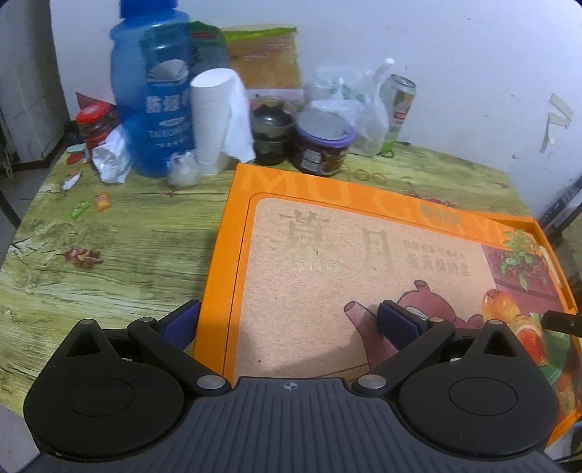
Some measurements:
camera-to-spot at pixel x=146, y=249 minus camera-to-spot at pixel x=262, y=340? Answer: Around 0.19 metres deeper.
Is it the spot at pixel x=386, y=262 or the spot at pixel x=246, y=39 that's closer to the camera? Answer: The spot at pixel x=386, y=262 is in front.
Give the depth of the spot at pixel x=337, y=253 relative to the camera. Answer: It's 0.16 metres away.
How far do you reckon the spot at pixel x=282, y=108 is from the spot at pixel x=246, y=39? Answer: Around 0.15 metres.
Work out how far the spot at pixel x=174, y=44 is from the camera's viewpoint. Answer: It's about 0.25 metres away.
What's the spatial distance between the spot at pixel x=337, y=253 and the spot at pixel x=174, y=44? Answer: It comes to 0.31 metres.
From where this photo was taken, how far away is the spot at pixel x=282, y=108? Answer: Roughly 0.40 metres.
